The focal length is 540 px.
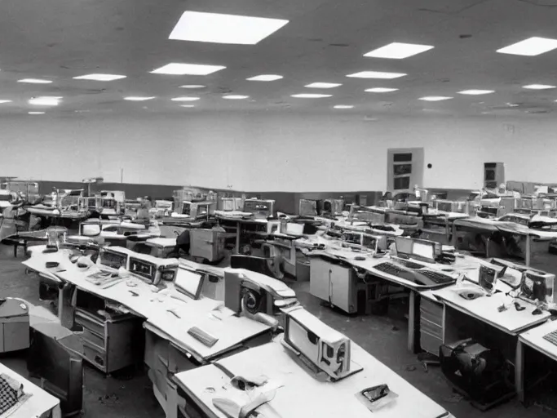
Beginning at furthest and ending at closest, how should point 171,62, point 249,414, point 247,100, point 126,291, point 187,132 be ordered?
1. point 187,132
2. point 247,100
3. point 171,62
4. point 126,291
5. point 249,414

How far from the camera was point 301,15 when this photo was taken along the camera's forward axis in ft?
13.9

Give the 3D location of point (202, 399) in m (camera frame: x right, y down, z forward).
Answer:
(-0.41, 1.04, 3.01)

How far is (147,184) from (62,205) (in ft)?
14.9

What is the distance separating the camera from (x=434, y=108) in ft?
43.6

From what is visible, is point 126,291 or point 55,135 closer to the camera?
point 126,291

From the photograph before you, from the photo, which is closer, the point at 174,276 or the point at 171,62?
the point at 174,276

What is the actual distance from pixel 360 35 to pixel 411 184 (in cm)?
1278

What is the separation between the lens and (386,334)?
604cm

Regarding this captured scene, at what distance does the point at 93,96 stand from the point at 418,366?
896 cm

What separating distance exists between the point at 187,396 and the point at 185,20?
299cm

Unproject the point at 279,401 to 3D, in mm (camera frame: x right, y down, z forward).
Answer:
(10, 1036, 2923)

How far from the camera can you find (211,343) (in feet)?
12.5

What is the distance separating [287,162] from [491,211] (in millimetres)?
6726

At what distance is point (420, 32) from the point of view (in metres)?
4.76

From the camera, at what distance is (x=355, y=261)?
6.67 meters

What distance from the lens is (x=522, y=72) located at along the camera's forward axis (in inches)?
276

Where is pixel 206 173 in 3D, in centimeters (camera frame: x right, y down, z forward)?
(-209, -105, 1635)

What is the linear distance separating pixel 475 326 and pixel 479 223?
214 inches

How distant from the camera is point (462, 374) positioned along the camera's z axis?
4.40 metres

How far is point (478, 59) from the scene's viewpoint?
6.09 metres

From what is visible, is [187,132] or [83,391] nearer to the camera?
[83,391]

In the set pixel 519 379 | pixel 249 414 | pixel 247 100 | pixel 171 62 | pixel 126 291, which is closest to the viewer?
pixel 249 414
